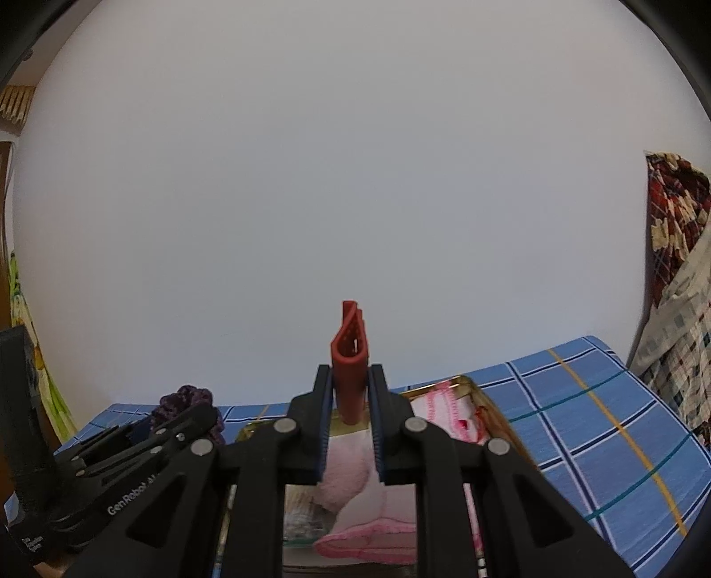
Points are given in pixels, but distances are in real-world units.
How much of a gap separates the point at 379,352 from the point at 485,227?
0.219 meters

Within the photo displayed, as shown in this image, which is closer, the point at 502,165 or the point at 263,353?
the point at 502,165

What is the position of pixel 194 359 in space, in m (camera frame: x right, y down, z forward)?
(-0.252, 0.093, 0.395)

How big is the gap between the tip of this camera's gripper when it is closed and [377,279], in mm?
223

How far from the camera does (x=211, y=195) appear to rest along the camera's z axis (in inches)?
12.50

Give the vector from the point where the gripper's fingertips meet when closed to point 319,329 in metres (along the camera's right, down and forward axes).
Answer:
(-0.038, 0.000, 0.239)

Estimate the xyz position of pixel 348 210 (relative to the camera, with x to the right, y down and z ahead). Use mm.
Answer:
(1, -110, 314)

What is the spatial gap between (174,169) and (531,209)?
49.6cm

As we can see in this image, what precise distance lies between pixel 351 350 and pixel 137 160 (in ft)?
1.494

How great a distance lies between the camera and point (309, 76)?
25.2 cm

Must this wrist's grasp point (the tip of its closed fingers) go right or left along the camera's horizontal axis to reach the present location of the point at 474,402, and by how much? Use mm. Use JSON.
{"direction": "right", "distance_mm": 142}

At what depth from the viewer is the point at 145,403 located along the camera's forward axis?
0.471 m

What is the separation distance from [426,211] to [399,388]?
24.8cm

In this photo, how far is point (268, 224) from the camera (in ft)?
1.075

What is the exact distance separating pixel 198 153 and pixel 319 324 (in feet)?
0.979

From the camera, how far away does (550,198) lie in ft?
0.889

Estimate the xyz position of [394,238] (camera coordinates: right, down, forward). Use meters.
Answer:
(0.057, -0.078, 0.319)

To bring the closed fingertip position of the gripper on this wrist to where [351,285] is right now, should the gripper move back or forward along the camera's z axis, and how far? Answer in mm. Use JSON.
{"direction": "forward", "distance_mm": 216}

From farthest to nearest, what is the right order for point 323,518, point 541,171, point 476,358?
1. point 476,358
2. point 541,171
3. point 323,518

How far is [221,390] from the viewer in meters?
0.414

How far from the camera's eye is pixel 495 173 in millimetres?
274

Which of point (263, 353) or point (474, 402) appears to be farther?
point (263, 353)

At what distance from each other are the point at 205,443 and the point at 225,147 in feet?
1.175

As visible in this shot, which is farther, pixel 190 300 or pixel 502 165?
pixel 190 300

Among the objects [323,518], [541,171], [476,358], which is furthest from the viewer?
[476,358]

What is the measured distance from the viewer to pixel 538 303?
1.053 feet

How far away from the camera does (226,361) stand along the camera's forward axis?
390 mm
